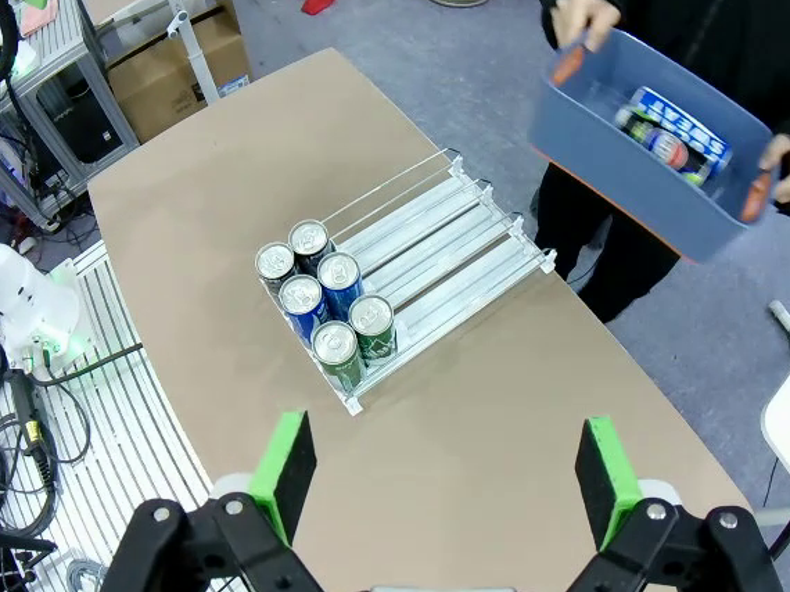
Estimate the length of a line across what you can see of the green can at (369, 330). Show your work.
Real size ~ 4.5 cm
Opposite edges: (355, 332), (393, 327)
Size in the image = sqrt((393 - 355)**2 + (332 - 327)**2) = 38 px
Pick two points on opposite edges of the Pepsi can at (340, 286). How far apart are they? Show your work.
Real size ~ 4.6 cm
Opposite edges: (324, 292), (361, 279)
Size in the image = sqrt((361 - 324)**2 + (292 - 279)**2) = 39 px
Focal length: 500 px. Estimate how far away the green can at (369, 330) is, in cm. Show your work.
Distance = focal length * real size / size in the image = 500 * 4.5 / 38 = 59.2 cm
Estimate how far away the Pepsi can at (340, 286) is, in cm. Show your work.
Distance = focal length * real size / size in the image = 500 * 4.6 / 39 = 59.0 cm
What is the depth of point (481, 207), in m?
0.80
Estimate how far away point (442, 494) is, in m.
0.62
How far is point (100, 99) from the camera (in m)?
1.46
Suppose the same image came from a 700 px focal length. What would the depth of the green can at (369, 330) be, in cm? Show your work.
Distance = focal length * real size / size in the image = 700 * 4.5 / 38 = 82.9 cm
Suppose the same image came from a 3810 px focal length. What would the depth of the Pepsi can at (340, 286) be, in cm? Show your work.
Distance = focal length * real size / size in the image = 3810 * 4.6 / 39 = 449.4 cm
